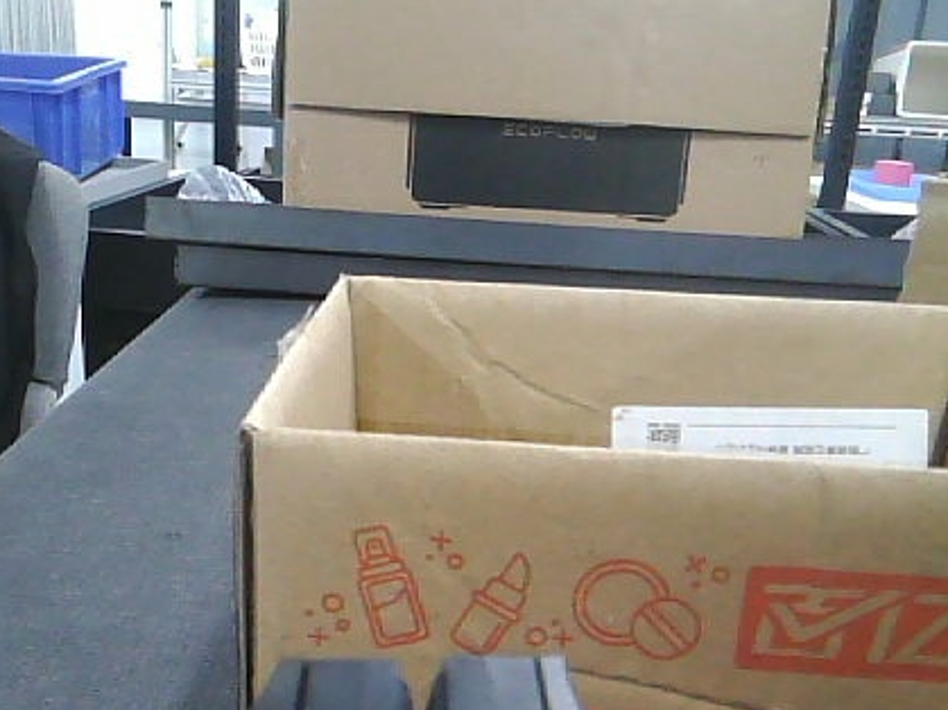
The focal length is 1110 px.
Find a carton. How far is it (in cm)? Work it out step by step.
Location: (589, 96)
Opposite edges: (278, 78), (820, 108)
Apparent size = sqrt((820 - 278)**2 + (108 - 78)**2) = 543 px
Actual size ~ 48.7 cm
Distance from the camera = focal length * actual size / apparent size = 1110 * 48.7 / 543 = 99.6 cm
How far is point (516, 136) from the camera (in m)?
1.009
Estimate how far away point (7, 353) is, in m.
1.234
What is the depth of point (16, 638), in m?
0.448
